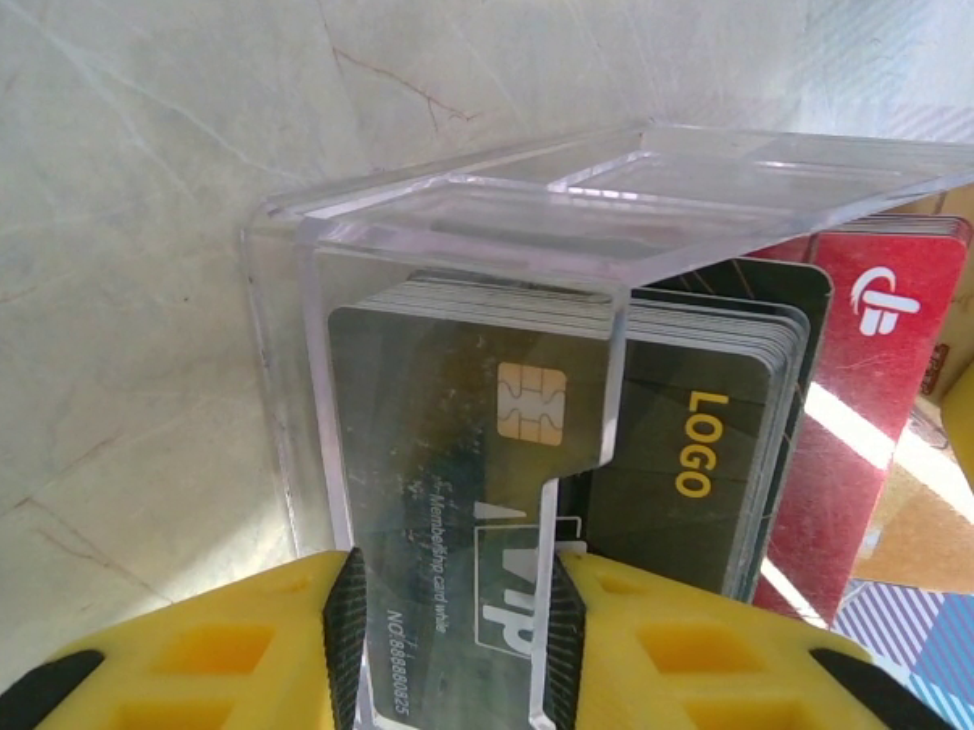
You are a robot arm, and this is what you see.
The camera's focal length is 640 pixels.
Would the hand remain short of the red card located at (894,278) following a 3 cm forward move along its axis?
=> No
Give the horizontal offset in the image from the fingertips to the red card located at (894,278). Use cm. Positive means right.
=> 6.2
The black VIP card located at (462,414), left or right of the fingertips, and how much in cm? Use signs: + is right.
=> 0.1
